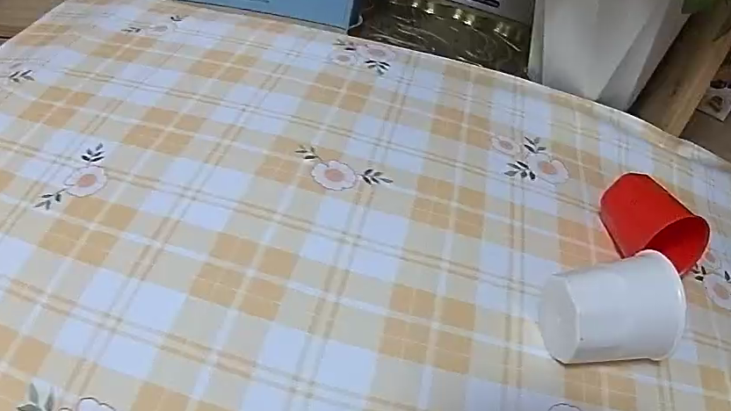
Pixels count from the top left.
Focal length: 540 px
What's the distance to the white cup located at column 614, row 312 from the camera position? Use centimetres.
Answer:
around 25.8 centimeters
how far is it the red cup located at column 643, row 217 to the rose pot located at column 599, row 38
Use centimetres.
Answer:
around 21.0 centimeters
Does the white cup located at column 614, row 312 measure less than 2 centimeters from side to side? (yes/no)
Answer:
no
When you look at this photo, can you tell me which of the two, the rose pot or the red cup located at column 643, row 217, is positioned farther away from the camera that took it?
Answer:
the rose pot
